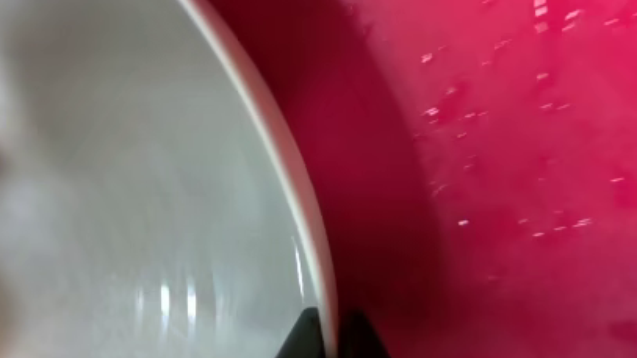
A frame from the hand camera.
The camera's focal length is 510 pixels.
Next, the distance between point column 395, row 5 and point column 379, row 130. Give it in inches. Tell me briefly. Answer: The straight-line distance between point column 395, row 5 and point column 379, row 130 is 0.8 inches.
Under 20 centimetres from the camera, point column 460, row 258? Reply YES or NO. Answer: YES
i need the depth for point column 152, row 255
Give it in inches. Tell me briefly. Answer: The range from the camera to point column 152, row 255 is 4.3 inches.
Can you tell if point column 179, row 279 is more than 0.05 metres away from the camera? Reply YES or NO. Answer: YES
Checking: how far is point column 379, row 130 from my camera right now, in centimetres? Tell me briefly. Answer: From where the picture was taken, point column 379, row 130 is about 8.8 centimetres away.
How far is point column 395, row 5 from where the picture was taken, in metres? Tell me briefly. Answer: In camera coordinates, point column 395, row 5 has a depth of 0.081 metres.
